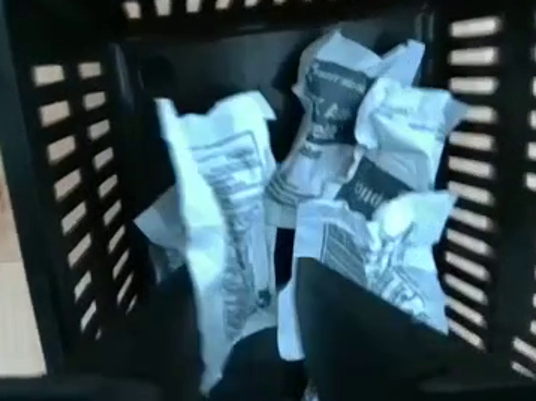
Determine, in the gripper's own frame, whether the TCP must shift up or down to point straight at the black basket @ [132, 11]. In the tool frame, the vertical direction toward the black basket @ [132, 11] is up.
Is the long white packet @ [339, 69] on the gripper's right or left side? The long white packet @ [339, 69]? right.
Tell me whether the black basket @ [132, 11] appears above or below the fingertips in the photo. The black basket @ [132, 11] appears above the fingertips in the photo.
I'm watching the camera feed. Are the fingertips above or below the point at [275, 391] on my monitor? In the picture, the fingertips are above the point at [275, 391].
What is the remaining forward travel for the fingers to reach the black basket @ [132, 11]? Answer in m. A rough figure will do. 0.02 m or so.
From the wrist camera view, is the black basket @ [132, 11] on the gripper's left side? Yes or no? Yes.
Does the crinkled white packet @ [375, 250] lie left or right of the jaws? Pretty sure it's right.
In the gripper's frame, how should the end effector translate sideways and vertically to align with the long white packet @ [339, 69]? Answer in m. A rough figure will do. Move the gripper 0.02 m to the right and 0.04 m up.
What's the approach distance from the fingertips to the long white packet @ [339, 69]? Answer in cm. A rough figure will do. About 3 cm.
